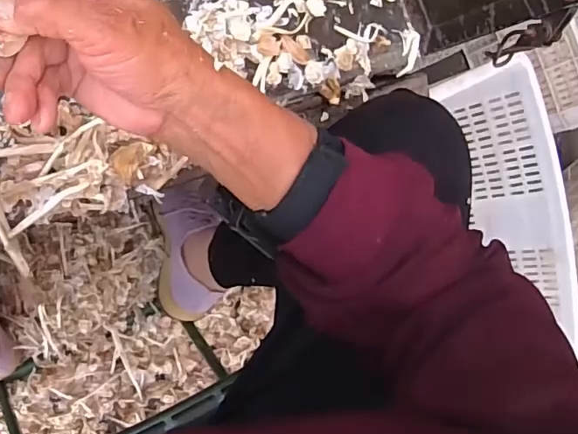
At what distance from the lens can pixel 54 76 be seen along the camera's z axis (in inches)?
9.70

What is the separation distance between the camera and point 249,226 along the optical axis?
33.8 centimetres

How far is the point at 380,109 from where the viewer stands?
39.4 centimetres

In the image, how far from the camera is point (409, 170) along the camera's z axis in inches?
12.73

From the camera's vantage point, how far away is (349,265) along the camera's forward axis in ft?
1.046

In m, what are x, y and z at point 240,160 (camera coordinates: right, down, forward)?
(-0.026, -0.030, 0.291)

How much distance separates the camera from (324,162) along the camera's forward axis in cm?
29.1

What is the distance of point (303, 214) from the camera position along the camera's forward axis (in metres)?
0.306

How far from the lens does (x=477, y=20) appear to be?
45.8 cm

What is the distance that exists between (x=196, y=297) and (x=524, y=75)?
0.570 meters

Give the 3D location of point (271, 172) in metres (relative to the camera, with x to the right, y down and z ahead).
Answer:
(-0.010, -0.024, 0.293)

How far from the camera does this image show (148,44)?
9.41 inches

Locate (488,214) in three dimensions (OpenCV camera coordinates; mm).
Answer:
(355, 12, 908)
